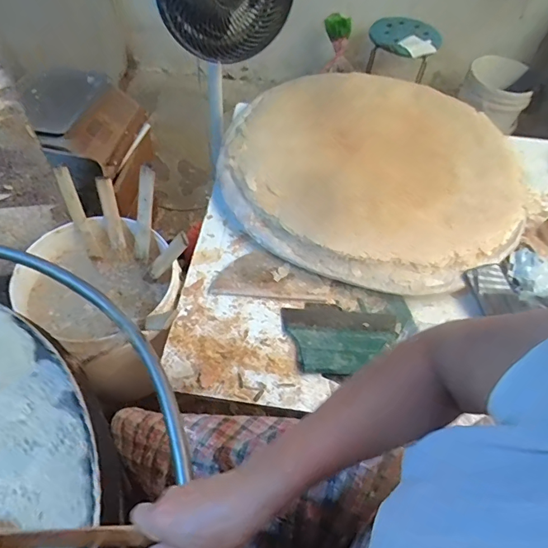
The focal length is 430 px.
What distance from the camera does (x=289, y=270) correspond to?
0.824 meters

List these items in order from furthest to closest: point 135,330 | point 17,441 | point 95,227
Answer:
point 95,227, point 135,330, point 17,441

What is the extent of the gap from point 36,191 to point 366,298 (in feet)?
2.340

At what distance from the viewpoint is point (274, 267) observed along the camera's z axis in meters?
0.830

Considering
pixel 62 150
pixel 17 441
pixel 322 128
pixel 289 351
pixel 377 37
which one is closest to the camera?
pixel 17 441

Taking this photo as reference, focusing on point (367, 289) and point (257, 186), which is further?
point (257, 186)

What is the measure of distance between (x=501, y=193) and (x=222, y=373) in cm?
68.8

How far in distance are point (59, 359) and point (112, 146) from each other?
96.1 centimetres

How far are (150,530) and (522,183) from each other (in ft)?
3.219

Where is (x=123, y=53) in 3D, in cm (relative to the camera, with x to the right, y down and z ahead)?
(-79.3, -116.5, 229.6)

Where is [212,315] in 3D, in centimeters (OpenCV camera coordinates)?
(-11.0, 7.4, 77.4)

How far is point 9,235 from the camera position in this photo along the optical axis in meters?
0.939

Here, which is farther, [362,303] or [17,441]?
[362,303]

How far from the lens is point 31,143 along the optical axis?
85.6 cm

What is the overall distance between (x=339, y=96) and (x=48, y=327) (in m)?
0.837

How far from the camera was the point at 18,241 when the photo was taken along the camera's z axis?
3.129 feet

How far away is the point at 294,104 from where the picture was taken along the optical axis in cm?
103.2

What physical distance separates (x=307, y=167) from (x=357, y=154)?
15.2cm

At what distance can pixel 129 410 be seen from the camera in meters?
0.648

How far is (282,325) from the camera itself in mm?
768

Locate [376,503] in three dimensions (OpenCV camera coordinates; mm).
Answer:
(115, 259, 491)

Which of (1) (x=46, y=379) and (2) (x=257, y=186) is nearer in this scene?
(1) (x=46, y=379)

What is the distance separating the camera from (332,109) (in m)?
1.047
